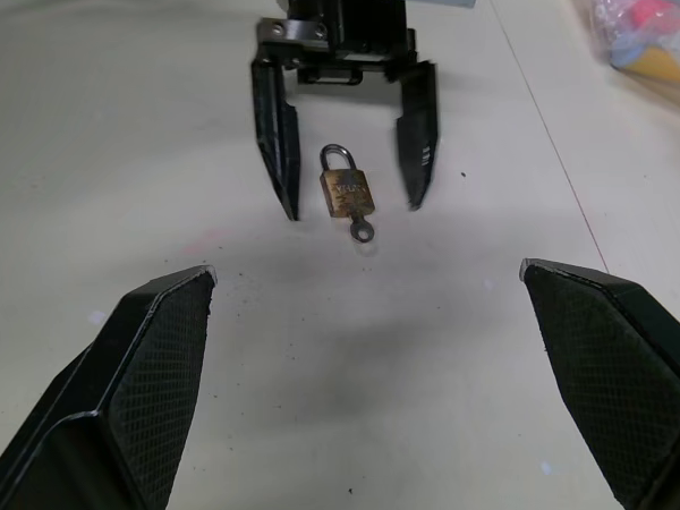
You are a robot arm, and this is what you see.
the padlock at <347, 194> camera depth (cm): 22
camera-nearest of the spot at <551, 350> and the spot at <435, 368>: spot at <551, 350>
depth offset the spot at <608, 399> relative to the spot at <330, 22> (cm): -12
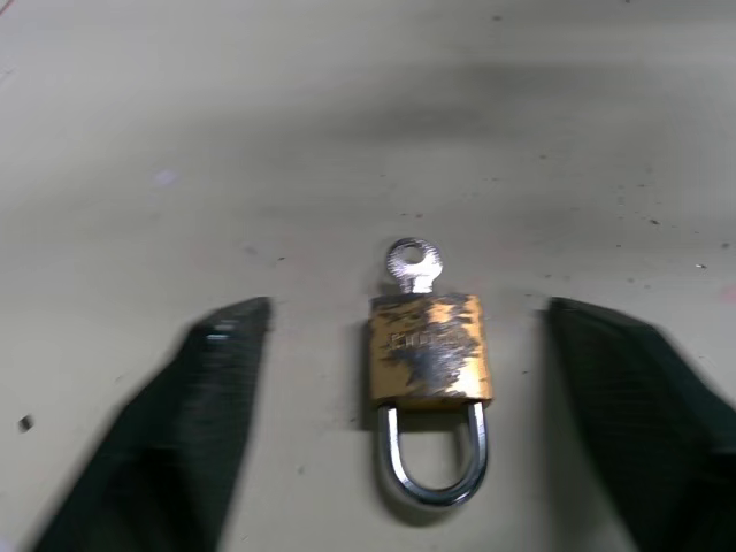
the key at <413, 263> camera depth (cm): 10
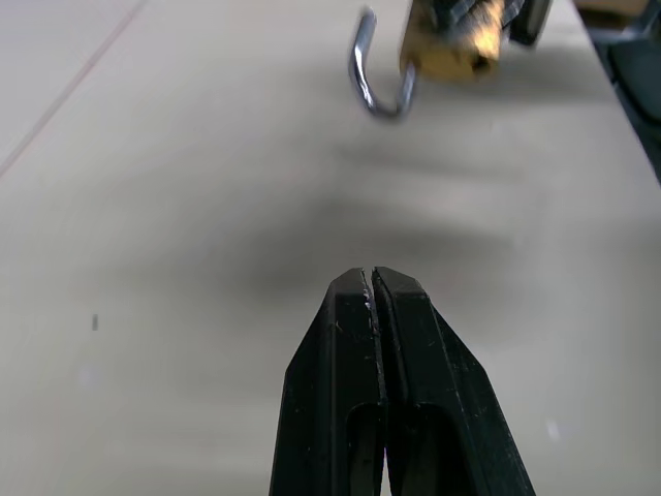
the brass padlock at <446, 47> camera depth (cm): 10
